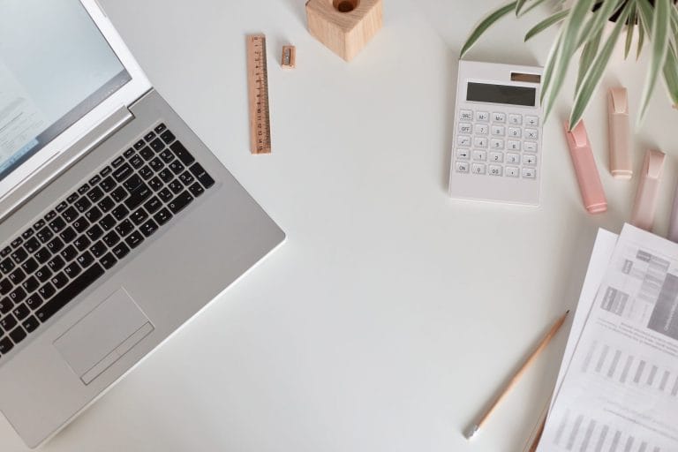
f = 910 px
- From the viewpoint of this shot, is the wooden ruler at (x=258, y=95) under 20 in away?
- No.
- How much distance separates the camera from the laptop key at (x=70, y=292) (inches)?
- Roughly 41.9 in.
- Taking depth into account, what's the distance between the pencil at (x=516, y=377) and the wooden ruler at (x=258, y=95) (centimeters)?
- Roughly 46.4 cm.
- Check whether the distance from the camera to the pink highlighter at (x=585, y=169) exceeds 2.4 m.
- No.
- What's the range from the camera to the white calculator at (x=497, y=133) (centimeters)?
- Roughly 110.2 cm.
